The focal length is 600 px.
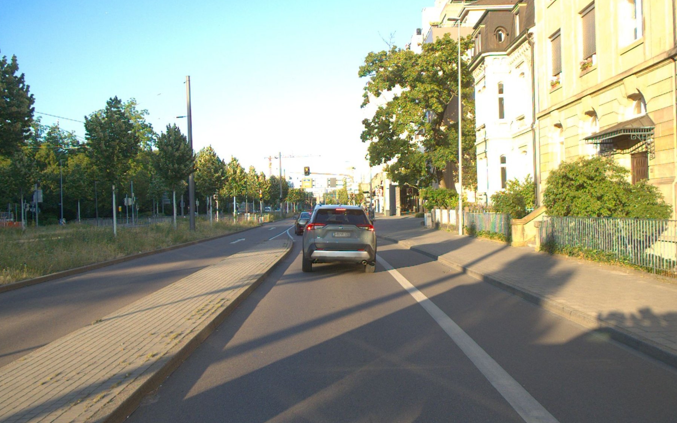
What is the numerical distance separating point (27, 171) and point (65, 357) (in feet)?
145

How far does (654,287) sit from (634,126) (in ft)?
30.7

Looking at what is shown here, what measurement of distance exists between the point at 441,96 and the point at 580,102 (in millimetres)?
23033

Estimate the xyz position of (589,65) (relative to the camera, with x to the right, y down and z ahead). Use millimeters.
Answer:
(9864, -5452, 23460)

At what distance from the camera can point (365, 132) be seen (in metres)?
45.0

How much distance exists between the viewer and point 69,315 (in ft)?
31.7

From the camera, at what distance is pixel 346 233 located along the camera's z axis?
14167 mm

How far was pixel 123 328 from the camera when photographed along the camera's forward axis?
7.86 meters

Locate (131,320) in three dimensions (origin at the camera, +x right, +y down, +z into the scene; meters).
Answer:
(-2.82, 1.41, 8.30)

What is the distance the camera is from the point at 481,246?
22.4 m

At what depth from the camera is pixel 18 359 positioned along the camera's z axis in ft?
23.0

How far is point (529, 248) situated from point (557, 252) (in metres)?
3.17

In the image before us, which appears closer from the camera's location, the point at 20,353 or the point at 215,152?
the point at 20,353

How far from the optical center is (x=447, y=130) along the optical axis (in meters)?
46.7

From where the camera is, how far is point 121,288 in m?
13.1

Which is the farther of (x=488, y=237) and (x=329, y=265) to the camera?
(x=488, y=237)

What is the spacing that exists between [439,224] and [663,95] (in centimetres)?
2024

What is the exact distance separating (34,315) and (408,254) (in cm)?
1421

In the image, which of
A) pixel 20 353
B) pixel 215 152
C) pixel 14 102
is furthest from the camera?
pixel 215 152

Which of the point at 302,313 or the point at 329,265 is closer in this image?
the point at 302,313

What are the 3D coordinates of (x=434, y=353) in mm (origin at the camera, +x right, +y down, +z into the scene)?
(1065, 1501, 6673)

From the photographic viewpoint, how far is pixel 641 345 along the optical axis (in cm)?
690

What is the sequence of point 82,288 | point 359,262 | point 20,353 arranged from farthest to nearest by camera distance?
point 359,262, point 82,288, point 20,353
